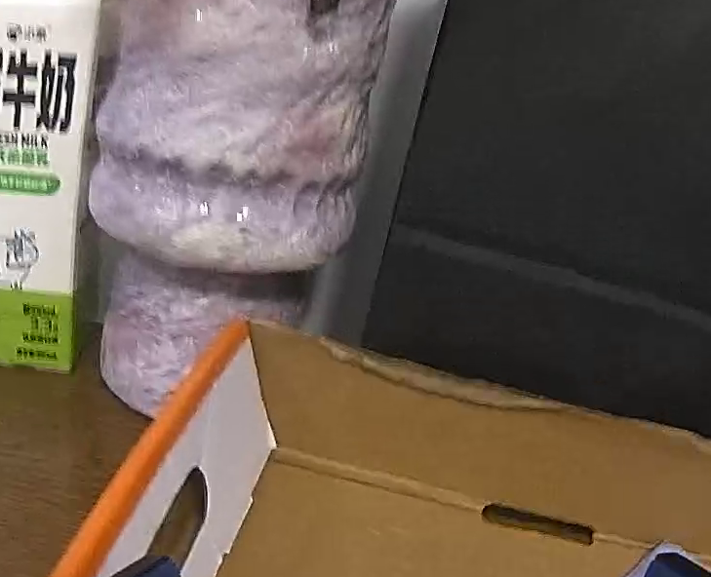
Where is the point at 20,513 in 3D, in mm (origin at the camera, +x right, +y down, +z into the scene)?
(-147, 93, 282)

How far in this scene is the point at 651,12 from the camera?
0.280 meters

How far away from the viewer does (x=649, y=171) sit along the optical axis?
0.985 feet

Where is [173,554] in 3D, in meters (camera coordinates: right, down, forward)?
(-0.064, 0.090, 0.235)

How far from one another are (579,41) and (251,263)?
0.170 m

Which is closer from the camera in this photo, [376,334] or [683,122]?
[683,122]

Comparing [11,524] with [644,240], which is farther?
[644,240]

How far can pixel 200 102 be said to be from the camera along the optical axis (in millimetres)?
290

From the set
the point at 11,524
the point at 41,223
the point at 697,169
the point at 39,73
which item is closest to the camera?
the point at 11,524

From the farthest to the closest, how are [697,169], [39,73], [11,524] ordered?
[39,73] > [697,169] > [11,524]

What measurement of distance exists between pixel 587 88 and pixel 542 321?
0.353 feet

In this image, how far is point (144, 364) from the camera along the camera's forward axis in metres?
0.354

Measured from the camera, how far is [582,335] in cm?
32.5

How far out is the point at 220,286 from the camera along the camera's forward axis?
0.339 metres

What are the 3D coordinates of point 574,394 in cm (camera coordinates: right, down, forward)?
(10.4, 4.9, 33.3)

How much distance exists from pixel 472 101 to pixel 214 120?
10.7 centimetres

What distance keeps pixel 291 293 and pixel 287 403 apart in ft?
0.176

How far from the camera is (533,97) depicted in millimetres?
296

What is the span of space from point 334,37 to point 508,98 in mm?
78

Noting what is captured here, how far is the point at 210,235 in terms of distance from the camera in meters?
0.308

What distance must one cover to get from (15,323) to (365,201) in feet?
0.680

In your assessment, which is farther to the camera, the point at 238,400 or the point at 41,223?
the point at 41,223

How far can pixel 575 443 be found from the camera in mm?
327
